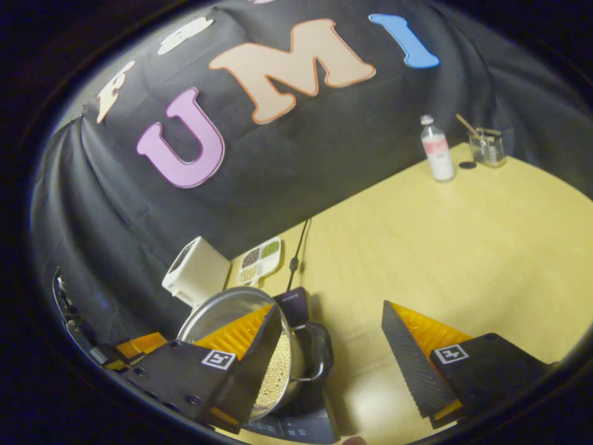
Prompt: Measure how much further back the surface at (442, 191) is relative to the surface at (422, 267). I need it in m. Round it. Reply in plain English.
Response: Measured from the camera, the surface at (442, 191) sits behind the surface at (422, 267) by 0.11 meters.

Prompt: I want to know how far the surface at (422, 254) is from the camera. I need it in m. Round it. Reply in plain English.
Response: The surface at (422, 254) appears at a camera distance of 0.29 meters.

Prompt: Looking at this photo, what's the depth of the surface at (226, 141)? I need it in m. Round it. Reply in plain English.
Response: The range from the camera to the surface at (226, 141) is 0.44 meters.

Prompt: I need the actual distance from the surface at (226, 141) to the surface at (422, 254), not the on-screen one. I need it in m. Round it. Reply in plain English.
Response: The distance of the surface at (226, 141) from the surface at (422, 254) is about 0.52 meters.

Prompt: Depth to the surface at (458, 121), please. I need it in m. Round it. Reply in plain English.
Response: The surface at (458, 121) has a depth from the camera of 0.40 meters.

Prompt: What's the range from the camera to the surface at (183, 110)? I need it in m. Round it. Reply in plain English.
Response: The surface at (183, 110) is at a depth of 0.37 meters.

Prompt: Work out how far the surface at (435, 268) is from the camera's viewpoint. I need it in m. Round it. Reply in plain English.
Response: The surface at (435, 268) sits 0.25 meters from the camera.

